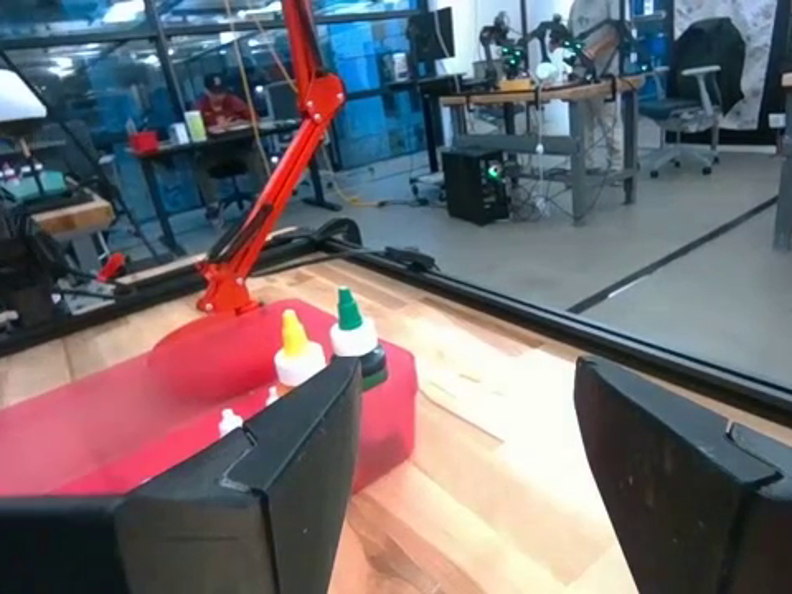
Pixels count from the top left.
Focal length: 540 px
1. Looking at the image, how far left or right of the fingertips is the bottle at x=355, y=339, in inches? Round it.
For the bottle at x=355, y=339: 2 inches left.
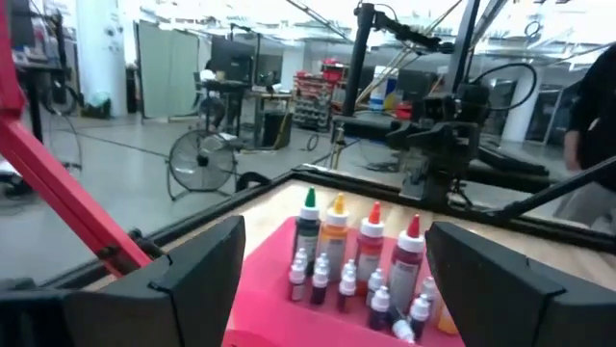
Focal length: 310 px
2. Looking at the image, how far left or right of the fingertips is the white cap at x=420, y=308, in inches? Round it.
For the white cap at x=420, y=308: 4 inches right.
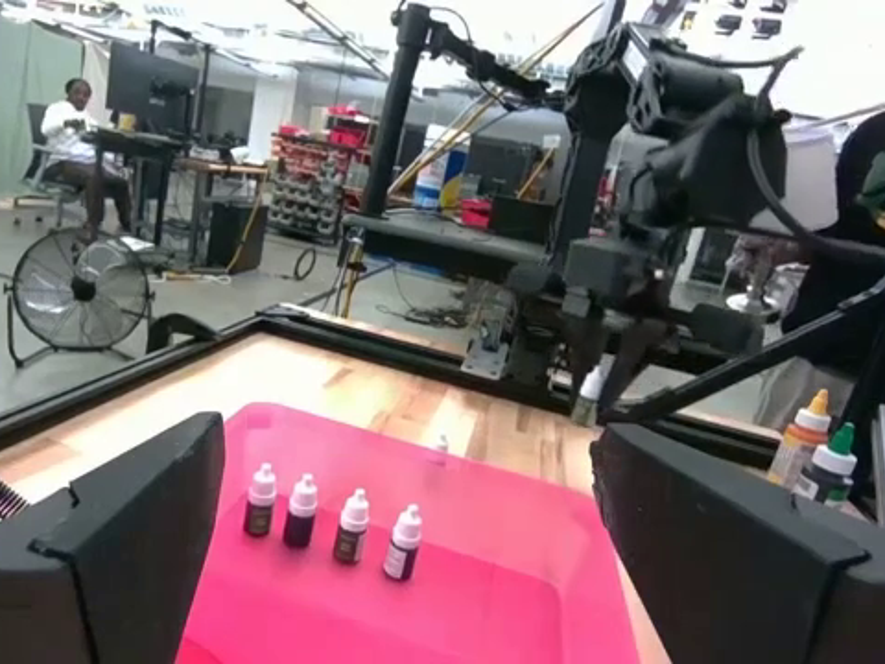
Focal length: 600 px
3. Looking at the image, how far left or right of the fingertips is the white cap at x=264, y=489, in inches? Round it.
For the white cap at x=264, y=489: 3 inches left.
